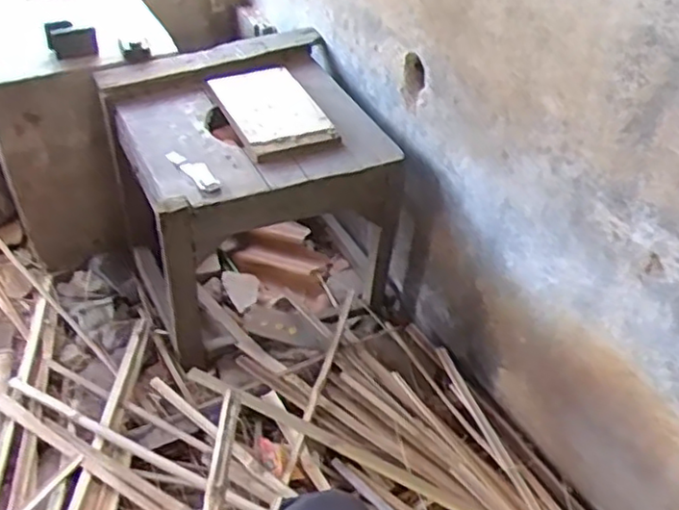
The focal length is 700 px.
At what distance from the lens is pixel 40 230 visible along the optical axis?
1365mm

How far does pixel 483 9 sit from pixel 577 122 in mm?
219

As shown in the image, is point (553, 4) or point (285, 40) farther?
point (285, 40)

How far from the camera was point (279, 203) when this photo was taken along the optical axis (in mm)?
1072

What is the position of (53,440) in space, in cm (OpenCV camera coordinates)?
(-45.1, 29.2, 109.8)

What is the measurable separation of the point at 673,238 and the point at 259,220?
0.58 m

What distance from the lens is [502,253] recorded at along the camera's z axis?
1.07 meters

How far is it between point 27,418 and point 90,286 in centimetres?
31.6

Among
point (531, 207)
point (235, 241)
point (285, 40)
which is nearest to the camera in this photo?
point (531, 207)

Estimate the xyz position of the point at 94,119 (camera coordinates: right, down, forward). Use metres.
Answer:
(-0.416, -0.230, 1.183)

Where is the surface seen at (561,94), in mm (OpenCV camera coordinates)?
(278, -201, 873)

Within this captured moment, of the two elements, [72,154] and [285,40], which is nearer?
[72,154]

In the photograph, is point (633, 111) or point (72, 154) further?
point (72, 154)

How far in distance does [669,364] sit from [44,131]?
1.02m

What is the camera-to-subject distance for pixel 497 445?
1158 mm

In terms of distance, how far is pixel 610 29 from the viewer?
767 millimetres

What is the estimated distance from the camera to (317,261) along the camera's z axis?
147.2 cm

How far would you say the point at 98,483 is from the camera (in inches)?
41.59

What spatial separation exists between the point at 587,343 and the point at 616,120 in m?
0.33

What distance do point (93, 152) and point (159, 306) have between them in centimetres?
33.9

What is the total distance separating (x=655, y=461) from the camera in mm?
930

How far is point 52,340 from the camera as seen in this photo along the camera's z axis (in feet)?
4.20

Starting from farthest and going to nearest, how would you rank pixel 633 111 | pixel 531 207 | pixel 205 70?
pixel 205 70 → pixel 531 207 → pixel 633 111
